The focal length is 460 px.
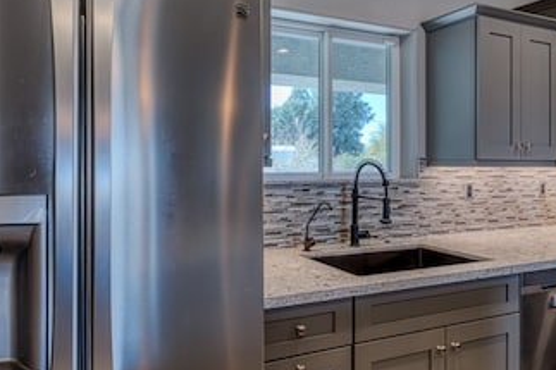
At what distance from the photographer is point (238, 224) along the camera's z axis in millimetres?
1159

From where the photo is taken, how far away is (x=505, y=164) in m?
2.76

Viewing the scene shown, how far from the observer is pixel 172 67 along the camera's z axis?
1041mm

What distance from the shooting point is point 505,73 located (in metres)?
2.71

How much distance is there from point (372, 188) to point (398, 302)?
0.92m

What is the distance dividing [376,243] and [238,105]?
1623mm

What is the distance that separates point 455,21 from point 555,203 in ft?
5.25

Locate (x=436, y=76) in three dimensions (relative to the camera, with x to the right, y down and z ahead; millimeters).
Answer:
(901, -647, 2820)

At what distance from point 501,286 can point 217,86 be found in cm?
166

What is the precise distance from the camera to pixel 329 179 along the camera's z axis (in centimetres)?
251

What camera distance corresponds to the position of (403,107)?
2.83 metres

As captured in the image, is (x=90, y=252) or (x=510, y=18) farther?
(x=510, y=18)

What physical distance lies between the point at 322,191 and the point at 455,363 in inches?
37.9

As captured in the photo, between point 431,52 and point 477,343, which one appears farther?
point 431,52

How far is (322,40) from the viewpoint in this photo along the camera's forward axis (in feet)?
8.36

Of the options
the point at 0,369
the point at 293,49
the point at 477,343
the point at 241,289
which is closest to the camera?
the point at 0,369

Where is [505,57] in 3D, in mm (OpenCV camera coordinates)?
(1229, -717, 2710)

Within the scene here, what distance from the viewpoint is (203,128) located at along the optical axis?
3.59 ft

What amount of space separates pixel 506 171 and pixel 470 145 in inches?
30.6

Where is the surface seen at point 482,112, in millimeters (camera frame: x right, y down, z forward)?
(1072, -399, 2628)

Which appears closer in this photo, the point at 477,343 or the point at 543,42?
the point at 477,343

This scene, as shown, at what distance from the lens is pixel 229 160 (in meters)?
1.14

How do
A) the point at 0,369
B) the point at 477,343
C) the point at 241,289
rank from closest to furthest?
the point at 0,369 → the point at 241,289 → the point at 477,343
